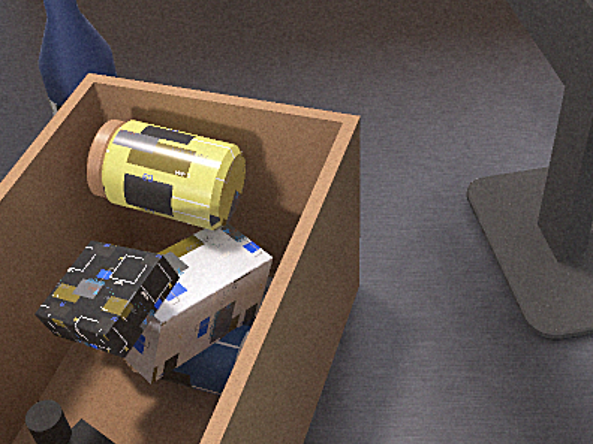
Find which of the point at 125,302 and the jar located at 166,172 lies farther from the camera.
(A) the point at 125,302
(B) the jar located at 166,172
B
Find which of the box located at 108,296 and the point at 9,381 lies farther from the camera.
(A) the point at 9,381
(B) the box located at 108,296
A
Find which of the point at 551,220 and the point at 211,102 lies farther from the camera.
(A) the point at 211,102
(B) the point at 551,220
B
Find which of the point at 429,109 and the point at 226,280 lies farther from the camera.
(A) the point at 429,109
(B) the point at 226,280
A
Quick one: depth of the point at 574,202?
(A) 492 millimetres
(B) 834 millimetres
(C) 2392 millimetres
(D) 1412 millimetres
B
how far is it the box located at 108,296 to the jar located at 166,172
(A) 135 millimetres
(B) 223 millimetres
A
